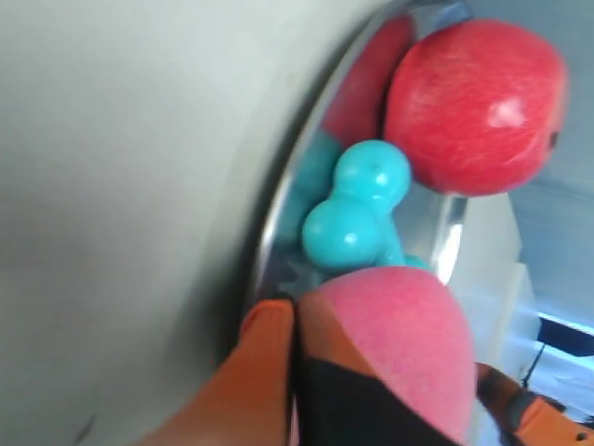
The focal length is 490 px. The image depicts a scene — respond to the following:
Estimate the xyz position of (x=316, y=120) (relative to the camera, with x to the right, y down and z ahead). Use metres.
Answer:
(0.007, -0.036, 0.174)

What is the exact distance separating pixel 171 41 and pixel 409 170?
0.138 meters

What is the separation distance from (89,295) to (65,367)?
0.018 metres

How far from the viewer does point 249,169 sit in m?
0.162

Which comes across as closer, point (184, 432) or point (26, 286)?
point (184, 432)

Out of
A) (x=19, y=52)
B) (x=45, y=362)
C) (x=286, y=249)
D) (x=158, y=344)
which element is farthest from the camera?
(x=286, y=249)

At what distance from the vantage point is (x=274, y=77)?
161mm

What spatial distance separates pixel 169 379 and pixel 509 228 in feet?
2.125

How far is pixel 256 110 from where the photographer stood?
0.157 m

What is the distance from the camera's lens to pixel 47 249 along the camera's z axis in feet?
0.355

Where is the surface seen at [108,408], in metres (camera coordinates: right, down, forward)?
(-0.051, 0.050, 0.138)

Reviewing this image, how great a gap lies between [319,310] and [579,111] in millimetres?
603

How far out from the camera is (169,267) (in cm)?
14.2

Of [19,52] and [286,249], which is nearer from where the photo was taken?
[19,52]

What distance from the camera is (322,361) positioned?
8.6cm

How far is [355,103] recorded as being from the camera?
221 millimetres

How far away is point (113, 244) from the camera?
0.401 feet

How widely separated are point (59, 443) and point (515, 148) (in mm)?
202

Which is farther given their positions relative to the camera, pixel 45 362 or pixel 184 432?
pixel 45 362

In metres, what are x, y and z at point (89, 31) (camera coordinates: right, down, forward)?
(-0.043, -0.040, 0.102)

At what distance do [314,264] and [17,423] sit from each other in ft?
0.391

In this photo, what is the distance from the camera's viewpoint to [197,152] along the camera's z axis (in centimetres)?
13.8

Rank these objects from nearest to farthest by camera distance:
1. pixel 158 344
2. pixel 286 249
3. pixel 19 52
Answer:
pixel 19 52 → pixel 158 344 → pixel 286 249
